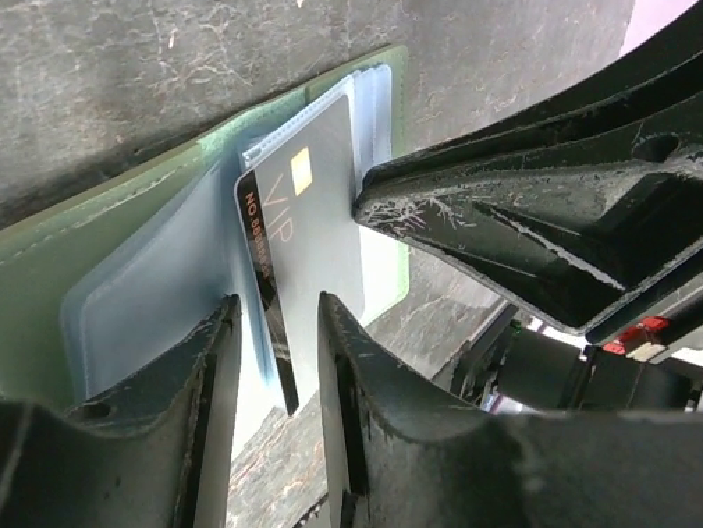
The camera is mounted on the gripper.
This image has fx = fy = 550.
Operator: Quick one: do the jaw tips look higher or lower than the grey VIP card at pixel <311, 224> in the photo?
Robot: Lower.
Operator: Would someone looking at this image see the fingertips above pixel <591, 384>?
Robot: Yep.
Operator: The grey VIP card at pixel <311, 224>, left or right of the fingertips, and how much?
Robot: Right: 0.01 m.
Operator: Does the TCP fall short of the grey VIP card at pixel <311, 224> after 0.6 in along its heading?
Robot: Yep.
